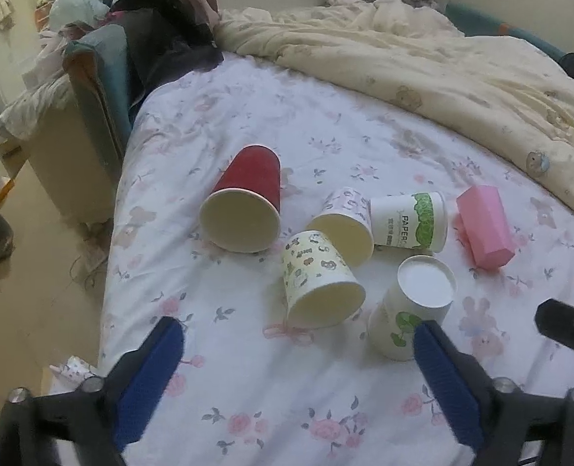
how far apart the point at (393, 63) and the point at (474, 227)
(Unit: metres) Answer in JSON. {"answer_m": 0.427}
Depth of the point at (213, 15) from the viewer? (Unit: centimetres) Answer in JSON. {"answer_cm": 95.7}
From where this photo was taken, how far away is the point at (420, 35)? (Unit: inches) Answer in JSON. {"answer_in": 34.0}
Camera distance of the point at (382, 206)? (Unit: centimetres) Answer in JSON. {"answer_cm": 30.9}
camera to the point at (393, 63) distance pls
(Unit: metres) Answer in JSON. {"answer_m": 0.552}
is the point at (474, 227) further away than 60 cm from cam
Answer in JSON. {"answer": false}
